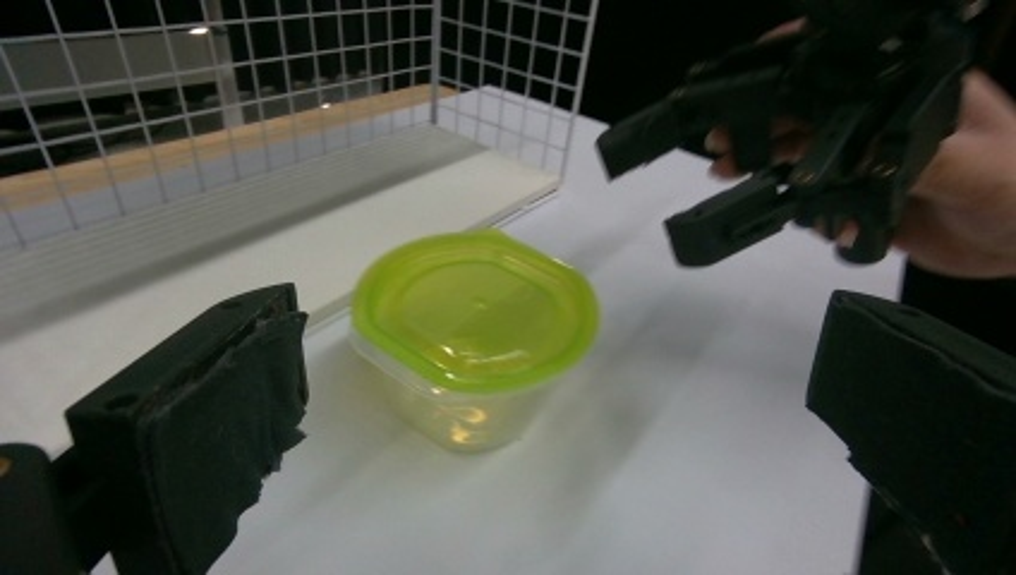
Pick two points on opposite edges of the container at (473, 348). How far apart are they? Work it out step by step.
Real size ≈ 10.0 cm
Edge pixels: (399, 406), (529, 246)
Size in the image = √((529 − 399)² + (406 − 246)²) = 206 px
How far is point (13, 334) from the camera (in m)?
0.240
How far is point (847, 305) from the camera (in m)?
0.081
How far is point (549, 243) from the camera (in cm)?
39.2
